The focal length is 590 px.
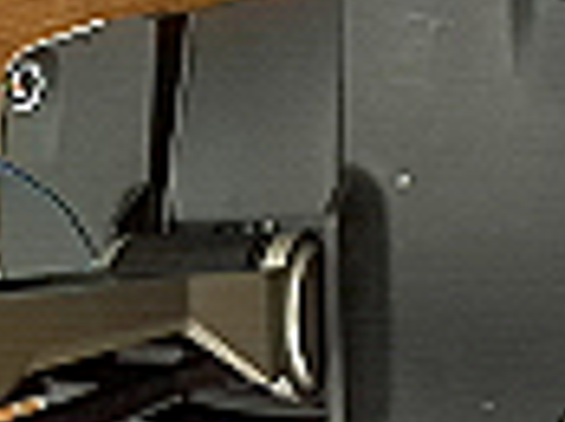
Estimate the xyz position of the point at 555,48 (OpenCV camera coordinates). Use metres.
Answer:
(0.185, -0.111, 0.431)

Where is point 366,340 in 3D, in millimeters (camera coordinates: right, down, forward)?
(61, 96, 440)

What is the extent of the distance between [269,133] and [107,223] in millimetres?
183

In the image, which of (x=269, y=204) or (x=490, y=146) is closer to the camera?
(x=490, y=146)

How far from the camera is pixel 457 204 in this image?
0.44 meters

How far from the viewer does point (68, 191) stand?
59.6 cm

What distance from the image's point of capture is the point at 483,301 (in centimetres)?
42.3

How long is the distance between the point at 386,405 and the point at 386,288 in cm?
8.4

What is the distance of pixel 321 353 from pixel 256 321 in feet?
0.24

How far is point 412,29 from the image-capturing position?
1.545 feet

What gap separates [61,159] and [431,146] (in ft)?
1.24

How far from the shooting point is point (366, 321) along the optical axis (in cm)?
44.3

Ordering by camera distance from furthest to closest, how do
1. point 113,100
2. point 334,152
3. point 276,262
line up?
point 113,100 > point 334,152 > point 276,262

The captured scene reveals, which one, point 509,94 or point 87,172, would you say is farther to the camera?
point 87,172

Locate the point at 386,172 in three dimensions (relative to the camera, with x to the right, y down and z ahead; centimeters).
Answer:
(7.7, -2.9, 45.8)

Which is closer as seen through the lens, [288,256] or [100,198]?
[288,256]

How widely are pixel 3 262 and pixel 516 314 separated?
0.52 meters

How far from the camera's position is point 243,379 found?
0.38 m

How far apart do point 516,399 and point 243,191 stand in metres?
0.28

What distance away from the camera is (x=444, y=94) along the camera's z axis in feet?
1.49

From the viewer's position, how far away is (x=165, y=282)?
0.31m

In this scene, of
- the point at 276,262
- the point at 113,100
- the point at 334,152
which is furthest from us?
the point at 113,100

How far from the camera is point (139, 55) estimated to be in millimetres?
584
